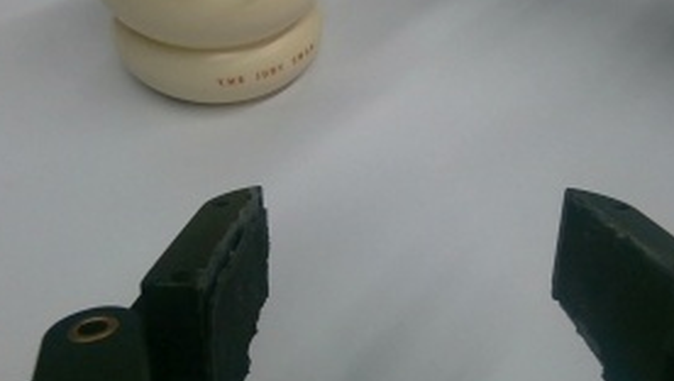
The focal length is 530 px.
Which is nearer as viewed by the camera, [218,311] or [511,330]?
[218,311]

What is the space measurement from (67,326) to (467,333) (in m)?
0.16

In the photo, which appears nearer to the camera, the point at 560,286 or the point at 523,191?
the point at 560,286

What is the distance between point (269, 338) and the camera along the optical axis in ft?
0.64

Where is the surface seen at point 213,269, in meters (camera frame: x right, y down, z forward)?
(-0.017, 0.011, 0.075)

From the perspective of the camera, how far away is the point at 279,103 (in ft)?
0.88

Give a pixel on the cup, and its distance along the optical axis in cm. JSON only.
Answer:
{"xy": [208, 10], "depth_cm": 21.9}

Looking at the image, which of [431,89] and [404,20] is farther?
[404,20]

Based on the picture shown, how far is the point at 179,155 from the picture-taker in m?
0.24

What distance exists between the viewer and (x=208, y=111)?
0.26 meters

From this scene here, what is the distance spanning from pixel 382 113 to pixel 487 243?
0.09m

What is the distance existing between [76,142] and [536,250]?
0.21 meters

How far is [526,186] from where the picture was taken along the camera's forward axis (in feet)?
0.80

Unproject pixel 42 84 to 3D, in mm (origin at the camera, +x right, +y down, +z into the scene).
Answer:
(-143, -52, 265)

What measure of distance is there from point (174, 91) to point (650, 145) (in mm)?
240

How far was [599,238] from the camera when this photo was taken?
85 mm

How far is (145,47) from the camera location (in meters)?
0.24

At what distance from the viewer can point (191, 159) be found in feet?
0.79
